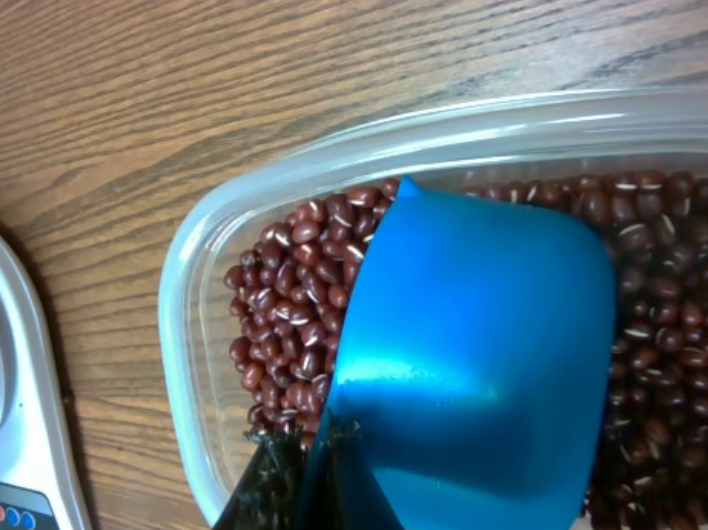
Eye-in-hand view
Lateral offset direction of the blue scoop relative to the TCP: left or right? Right
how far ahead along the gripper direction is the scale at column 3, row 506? 13.5 cm
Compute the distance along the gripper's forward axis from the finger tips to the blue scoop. 0.8 cm
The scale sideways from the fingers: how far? Left 18.8 cm
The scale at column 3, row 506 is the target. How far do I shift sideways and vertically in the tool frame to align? Left 18.8 cm, down 17.4 cm
